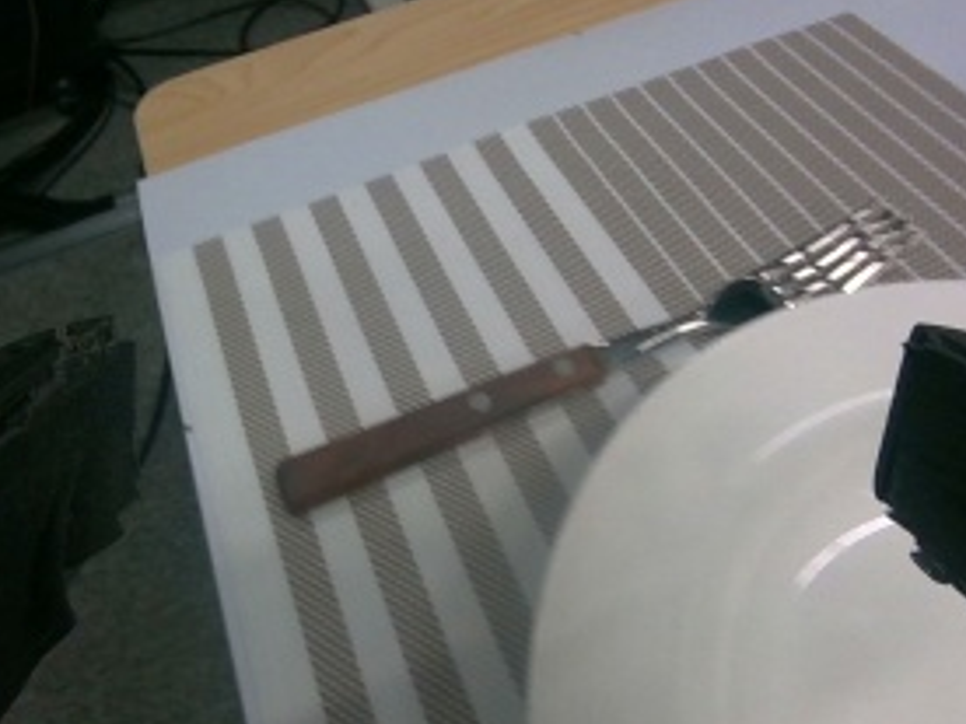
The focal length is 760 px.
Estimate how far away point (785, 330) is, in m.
0.190
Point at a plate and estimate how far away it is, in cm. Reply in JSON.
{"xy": [747, 620], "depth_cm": 17.1}
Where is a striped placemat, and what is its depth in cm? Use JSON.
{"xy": [565, 232], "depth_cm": 26.3}
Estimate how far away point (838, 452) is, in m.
0.182
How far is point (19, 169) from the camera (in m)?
1.241
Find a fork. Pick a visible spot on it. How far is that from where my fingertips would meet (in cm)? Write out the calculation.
Where the fingertips would meet: at (502, 366), depth ≈ 11.2 cm
Fork: at (845, 260), depth ≈ 24.2 cm
Forward = object depth − fingertip depth = 24.2 − 11.2 = 13.0 cm
Right of the fingertips ≈ 12.2 cm
Down from the fingertips ≈ -2.6 cm
Total distance = √(forward² + right² + down²) = √(13.0² + 12.2² + (-2.6)²) = 18.0 cm
